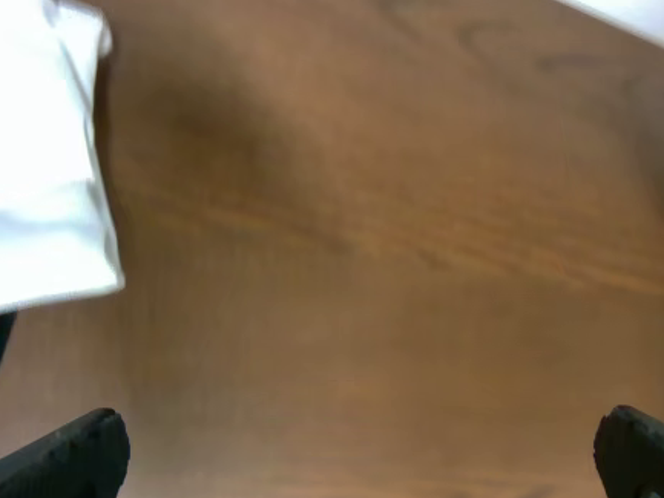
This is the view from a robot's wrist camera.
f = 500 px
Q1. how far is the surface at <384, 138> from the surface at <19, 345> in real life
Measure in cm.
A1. 30.1 centimeters.

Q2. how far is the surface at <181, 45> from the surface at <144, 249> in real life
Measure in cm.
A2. 16.0 centimeters.

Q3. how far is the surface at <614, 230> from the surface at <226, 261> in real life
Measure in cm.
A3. 40.3 centimeters.

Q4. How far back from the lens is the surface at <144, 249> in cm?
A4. 33.4 centimeters.

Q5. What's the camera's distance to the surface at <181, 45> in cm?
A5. 38.1 centimeters.

